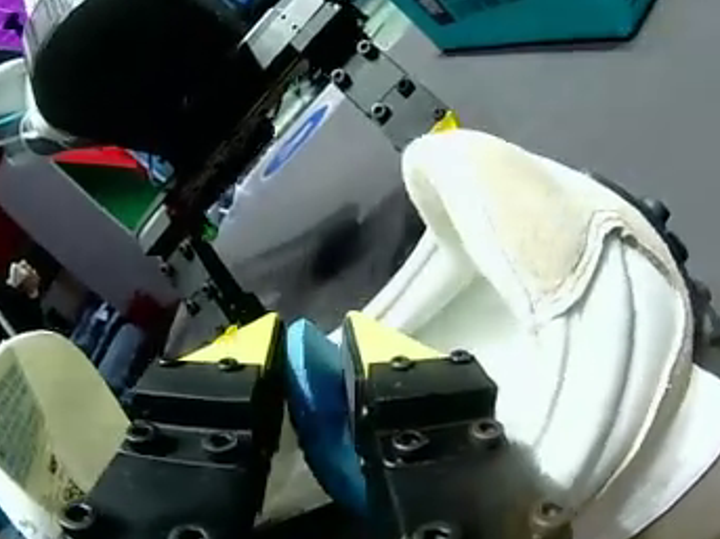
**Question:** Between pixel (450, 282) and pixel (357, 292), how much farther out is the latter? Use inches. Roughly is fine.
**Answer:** 9 in

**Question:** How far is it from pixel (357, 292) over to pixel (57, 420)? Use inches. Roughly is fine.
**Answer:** 10 in

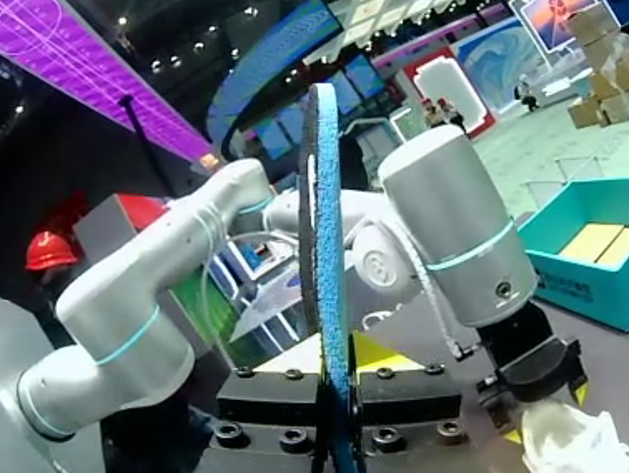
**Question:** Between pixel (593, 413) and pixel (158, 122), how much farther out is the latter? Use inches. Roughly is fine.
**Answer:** 293 in

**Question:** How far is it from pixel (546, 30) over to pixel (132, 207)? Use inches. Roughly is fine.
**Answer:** 362 in

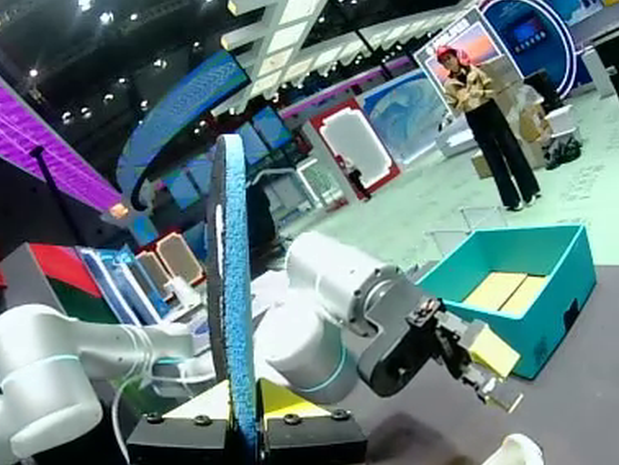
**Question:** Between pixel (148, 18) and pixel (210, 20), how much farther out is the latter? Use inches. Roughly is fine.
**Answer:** 41 in

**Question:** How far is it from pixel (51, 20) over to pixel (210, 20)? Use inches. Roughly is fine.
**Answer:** 139 in

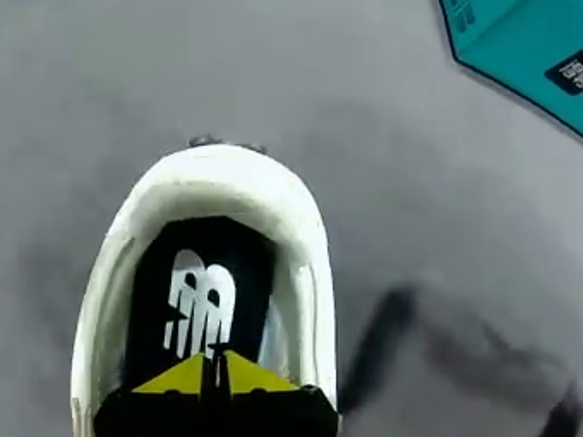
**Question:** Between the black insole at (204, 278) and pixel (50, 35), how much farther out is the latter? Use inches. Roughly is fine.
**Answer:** 2 in

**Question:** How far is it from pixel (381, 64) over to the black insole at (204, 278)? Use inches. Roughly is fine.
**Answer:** 8 in

